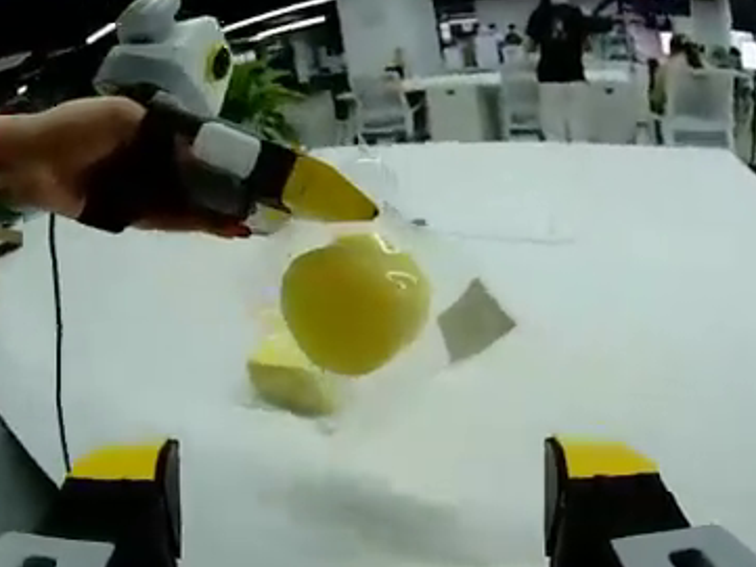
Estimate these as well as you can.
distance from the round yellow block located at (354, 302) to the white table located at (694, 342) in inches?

approx. 13.7 in

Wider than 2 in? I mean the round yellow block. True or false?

true

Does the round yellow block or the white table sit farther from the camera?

the white table

